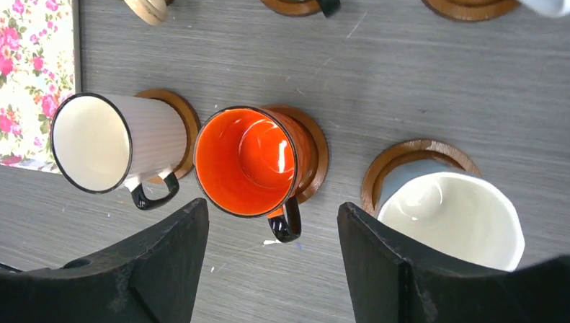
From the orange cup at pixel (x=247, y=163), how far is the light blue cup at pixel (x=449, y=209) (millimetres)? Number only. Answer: 199
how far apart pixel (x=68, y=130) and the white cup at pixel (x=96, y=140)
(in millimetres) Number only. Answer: 24
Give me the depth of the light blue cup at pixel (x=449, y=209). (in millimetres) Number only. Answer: 288
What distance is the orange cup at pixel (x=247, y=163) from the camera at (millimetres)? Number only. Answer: 326
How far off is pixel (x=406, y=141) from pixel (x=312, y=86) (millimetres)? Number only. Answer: 106
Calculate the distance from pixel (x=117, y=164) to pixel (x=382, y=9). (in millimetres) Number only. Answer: 286
